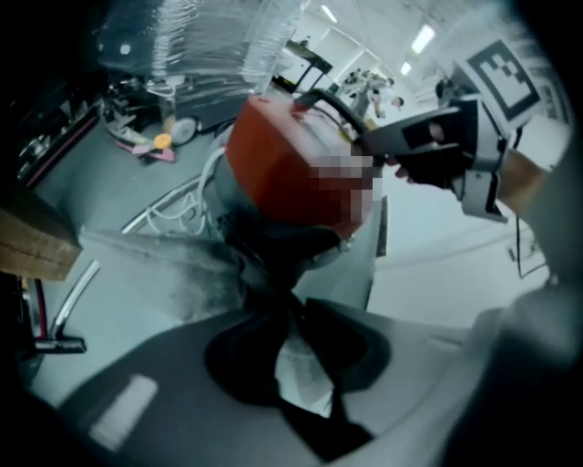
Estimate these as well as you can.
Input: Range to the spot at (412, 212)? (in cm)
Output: 86.6
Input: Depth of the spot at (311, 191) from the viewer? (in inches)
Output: 3.6
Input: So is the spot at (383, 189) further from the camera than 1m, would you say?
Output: Yes.
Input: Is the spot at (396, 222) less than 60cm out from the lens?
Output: No.
